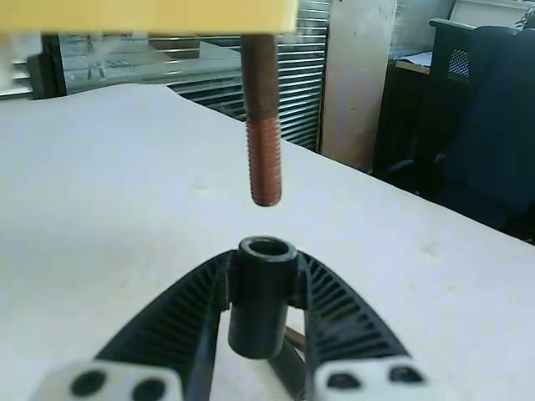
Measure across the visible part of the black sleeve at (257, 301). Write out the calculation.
Physical size ~ 4.2 cm
Opposite edges: (242, 355), (275, 238)
Apparent size = sqrt((275 - 242)**2 + (355 - 238)**2) = 122 px
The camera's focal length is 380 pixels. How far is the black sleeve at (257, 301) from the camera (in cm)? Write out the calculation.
Distance = focal length * physical size / apparent size = 380 * 4.2 / 122 = 13.1 cm
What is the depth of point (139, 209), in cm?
38.1
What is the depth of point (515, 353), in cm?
29.2
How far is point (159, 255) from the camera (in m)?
0.324
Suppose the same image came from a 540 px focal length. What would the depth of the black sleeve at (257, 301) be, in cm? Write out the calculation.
Distance = focal length * physical size / apparent size = 540 * 4.2 / 122 = 18.6 cm
